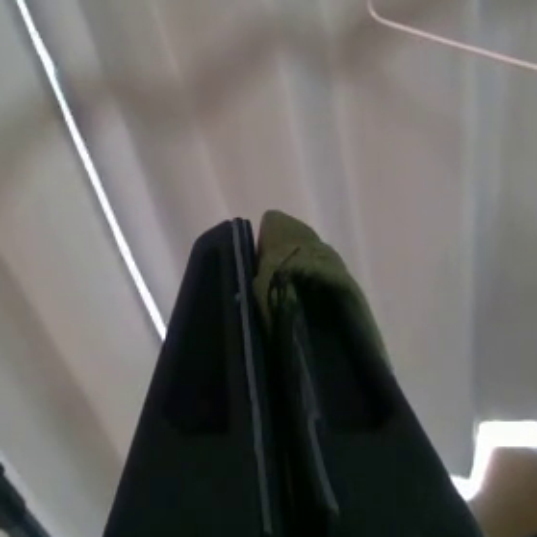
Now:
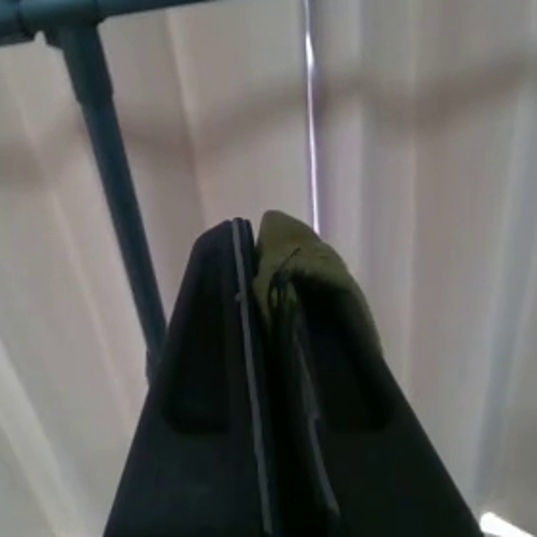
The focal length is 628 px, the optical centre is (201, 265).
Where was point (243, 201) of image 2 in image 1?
[37, 236]
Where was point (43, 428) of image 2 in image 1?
out of view
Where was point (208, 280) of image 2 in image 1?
on the gripper
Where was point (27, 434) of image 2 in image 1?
out of view
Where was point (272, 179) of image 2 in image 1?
[59, 207]
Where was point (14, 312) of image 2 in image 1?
out of view
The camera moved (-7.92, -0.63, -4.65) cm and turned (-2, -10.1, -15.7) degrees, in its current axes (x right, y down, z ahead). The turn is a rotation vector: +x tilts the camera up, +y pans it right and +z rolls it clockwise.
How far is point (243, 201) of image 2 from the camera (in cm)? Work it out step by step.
Match in image 1: (37, 236)
Lens distortion: small
Without the rotation = (37, 236) rotated by (2, 10.1, 15.7) degrees = (166, 188)
Disparity in x = 166 - 243 = -77 px
Pixels from centre = 166 - 201 = -35 px
Depth = (focal length × move right - pixels from centre × move ahead) / disparity = (628 × (-7.92) - (-35) × (-4.65)) / (-77) = (-4973.76 - 162.75) / (-77) = -5136.51 / (-77) = 66.7 cm
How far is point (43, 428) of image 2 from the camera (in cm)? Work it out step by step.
Match in image 1: out of view, so can't triangulate
Depth by eye ≈ 89.1 cm
